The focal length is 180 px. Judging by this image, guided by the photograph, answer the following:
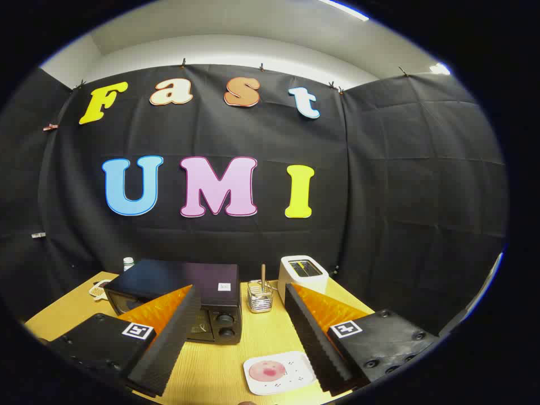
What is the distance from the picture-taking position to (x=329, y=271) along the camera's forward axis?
1063 millimetres

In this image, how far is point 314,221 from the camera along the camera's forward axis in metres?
1.011

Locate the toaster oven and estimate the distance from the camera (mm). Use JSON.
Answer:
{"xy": [204, 278], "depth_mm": 406}

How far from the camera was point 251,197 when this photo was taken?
88.7 cm

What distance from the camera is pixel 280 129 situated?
944 mm

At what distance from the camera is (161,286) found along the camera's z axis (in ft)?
1.095

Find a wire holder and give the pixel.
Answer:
(260, 297)

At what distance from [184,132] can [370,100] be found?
115.3cm

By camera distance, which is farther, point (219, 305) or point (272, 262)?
point (272, 262)

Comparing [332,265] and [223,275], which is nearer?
[223,275]

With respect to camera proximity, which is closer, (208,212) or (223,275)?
(223,275)

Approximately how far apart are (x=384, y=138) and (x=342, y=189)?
0.460 metres

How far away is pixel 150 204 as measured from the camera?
0.721 metres

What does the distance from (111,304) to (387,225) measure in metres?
1.195

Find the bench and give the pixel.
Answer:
(223, 360)

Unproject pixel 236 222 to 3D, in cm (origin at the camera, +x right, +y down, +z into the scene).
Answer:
(-15.8, 10.9, 86.2)

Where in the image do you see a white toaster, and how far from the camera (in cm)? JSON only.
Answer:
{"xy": [303, 275], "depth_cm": 52.3}

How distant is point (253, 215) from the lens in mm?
891

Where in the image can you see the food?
(268,370)

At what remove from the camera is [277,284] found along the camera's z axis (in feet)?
2.366

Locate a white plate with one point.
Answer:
(293, 381)

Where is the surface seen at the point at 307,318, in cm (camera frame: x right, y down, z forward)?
(2.5, 7.5, 8.4)

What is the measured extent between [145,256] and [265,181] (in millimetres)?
741
